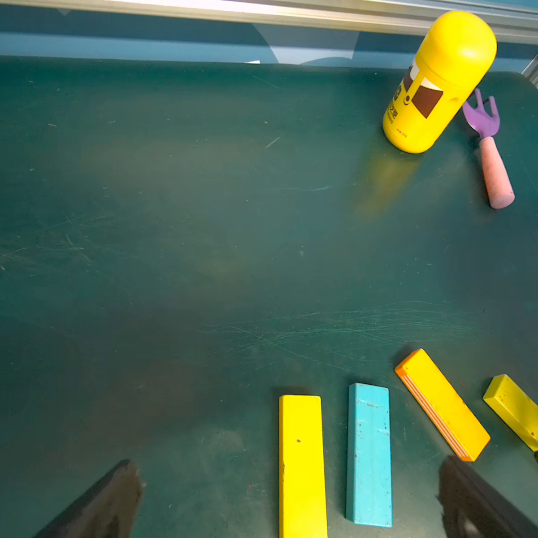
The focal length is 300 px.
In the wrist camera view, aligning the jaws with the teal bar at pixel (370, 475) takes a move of 0.056 m right and 0.117 m down.
